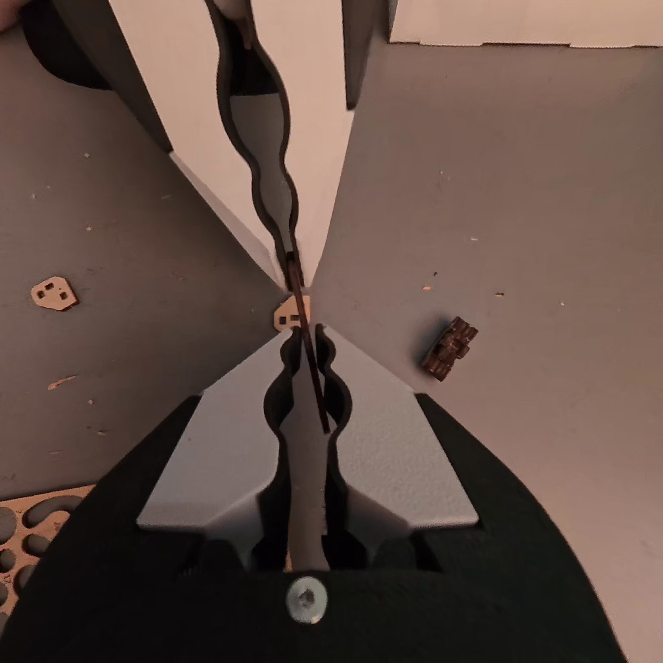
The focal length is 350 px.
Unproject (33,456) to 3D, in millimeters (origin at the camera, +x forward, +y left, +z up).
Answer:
(153, 143, -61)

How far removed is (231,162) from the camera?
0.387 feet

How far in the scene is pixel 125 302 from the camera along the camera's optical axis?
0.581ft

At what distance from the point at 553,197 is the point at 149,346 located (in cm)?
23.4

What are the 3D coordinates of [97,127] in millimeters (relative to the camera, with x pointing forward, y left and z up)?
(205, 138, 117)

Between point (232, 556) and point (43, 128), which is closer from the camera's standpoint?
point (232, 556)

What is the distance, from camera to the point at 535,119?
222 millimetres

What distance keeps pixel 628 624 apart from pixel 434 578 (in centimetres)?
17.6

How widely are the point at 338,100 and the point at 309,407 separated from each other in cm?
12.2

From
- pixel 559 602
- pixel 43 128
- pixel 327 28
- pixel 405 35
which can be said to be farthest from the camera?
pixel 405 35

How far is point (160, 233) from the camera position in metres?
0.19

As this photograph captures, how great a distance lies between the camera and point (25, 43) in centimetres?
21.9

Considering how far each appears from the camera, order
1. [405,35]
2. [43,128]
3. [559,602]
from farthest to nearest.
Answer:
[405,35]
[43,128]
[559,602]

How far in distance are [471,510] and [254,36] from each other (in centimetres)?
13.3

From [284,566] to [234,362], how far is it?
97 millimetres

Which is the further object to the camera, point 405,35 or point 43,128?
point 405,35

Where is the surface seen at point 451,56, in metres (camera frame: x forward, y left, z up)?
(0.232, -0.072, 0.165)

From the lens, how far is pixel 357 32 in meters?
0.11

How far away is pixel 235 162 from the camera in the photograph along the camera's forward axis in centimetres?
11.8

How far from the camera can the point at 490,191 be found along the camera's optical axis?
0.21 metres

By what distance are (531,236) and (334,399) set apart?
0.16 m

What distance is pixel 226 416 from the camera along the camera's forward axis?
85 mm
